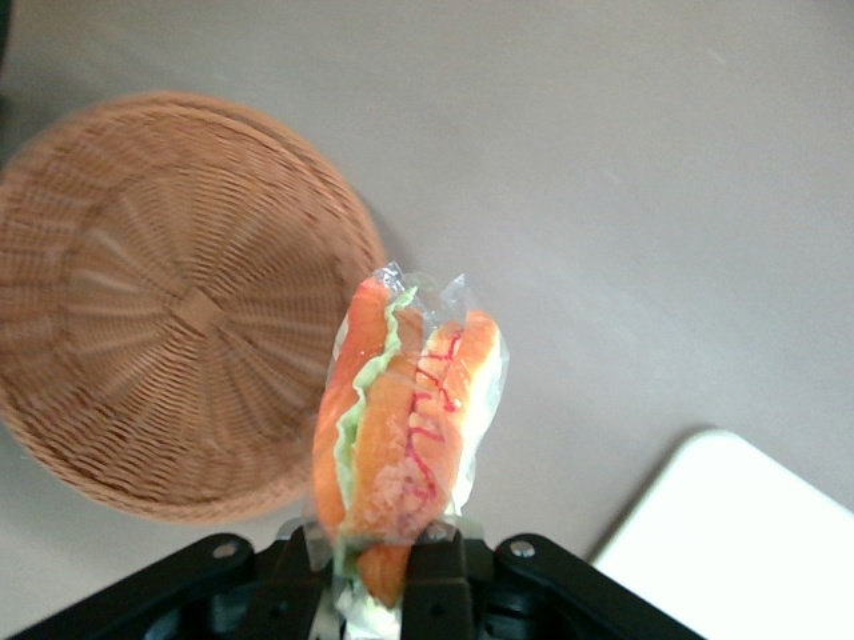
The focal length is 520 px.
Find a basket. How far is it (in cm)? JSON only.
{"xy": [162, 300], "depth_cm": 38.6}
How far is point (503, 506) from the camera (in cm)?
41.9
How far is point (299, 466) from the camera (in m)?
0.369
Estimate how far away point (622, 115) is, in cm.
37.9
